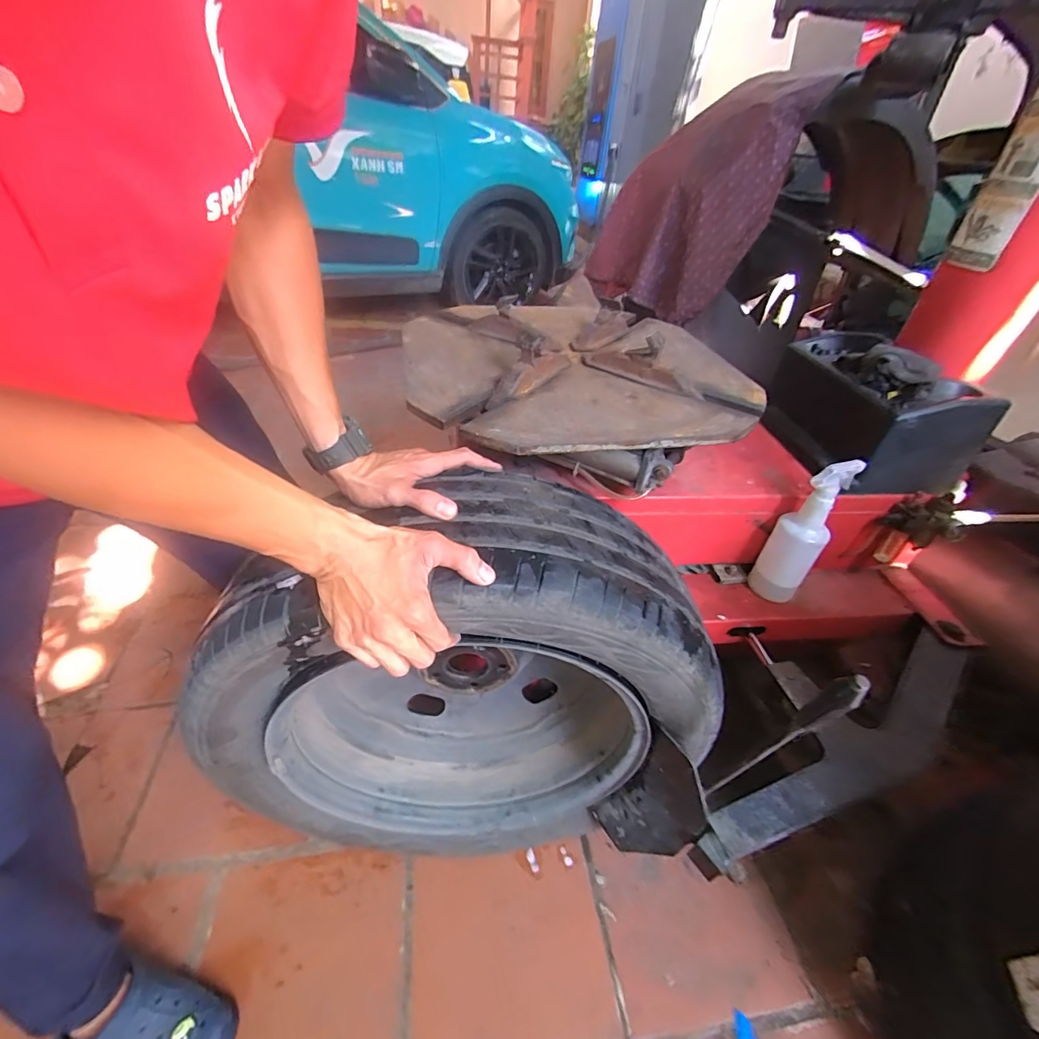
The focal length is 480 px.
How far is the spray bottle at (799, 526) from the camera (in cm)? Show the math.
Edges: (847, 461), (760, 598)
Physical size ~ 29.8 cm
Size in the image = sqrt((847 - 760)**2 + (598 - 461)**2) = 162 px
Distance from the camera = focal length * physical size / size in the image = 480 * 29.8 / 162 = 88.3 cm
